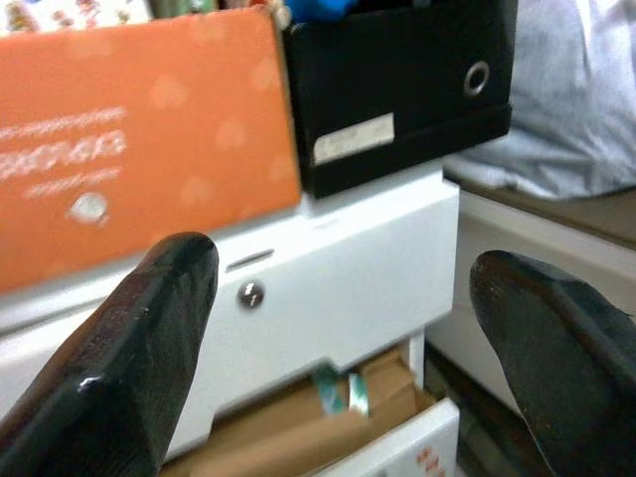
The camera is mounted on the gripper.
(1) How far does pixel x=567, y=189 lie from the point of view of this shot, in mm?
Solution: approx. 393 millimeters
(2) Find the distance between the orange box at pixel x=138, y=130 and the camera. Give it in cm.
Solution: approx. 25.1 centimeters
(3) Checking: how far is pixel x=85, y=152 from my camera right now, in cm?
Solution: approx. 24.4 centimeters
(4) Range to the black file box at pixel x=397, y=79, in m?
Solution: approx. 0.294 meters
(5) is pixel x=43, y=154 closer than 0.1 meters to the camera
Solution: no
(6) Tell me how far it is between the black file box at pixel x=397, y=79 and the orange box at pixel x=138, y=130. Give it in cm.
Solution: approx. 18.2 centimeters
